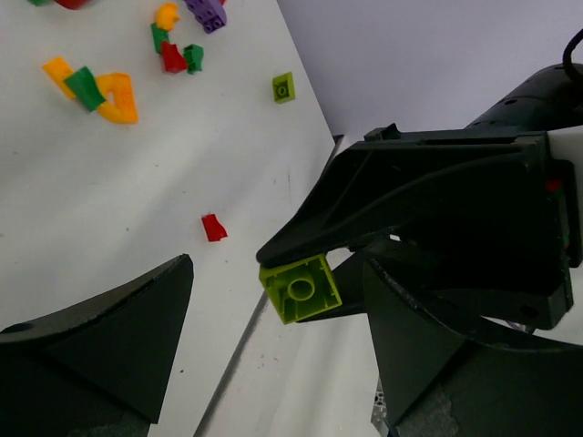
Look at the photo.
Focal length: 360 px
(1) In a horizontally mirrored copy of this shot, the green lego at (301, 289) sits on which side of the purple brick at (209, 13), left or right?
Solution: Left
(2) If the gripper ignored the item closer to the image's bottom edge, which of the purple brick at (209, 13) or the green lego at (301, 289) would it pick?
Solution: The purple brick
(3) If this were one lens of a stereo pair, which would show the smaller disparity between left and right images: the green lego at (301, 289) or the purple brick at (209, 13)?
Solution: The purple brick
(4) Were the purple brick at (209, 13) swapped with the green lego at (301, 289), would the purple brick at (209, 13) move toward the left side of the frame?
Solution: No
